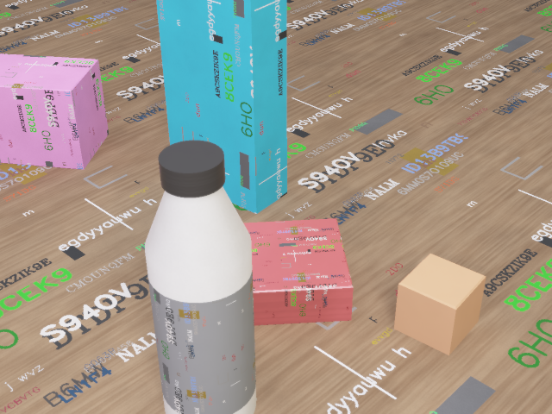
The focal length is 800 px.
### I'd like the distance from the camera to the cube at pixel column 439, row 303.
A: 15.3 cm
B: 26.8 cm
C: 46.9 cm
C

### Need depth of the bottle at pixel column 201, row 286 from the camera.
A: 72.3 cm
B: 139.7 cm
C: 37.4 cm
C

### How far are the bottle at pixel column 201, row 286 and the box at pixel column 21, row 109 from each other?
A: 33.9 cm
B: 137.9 cm
C: 16.8 cm
D: 68.3 cm
A

### For this image, is the camera closer to the box at pixel column 21, row 109 or not, when compared with the surface at column 193, row 285?
A: Yes
B: No
B

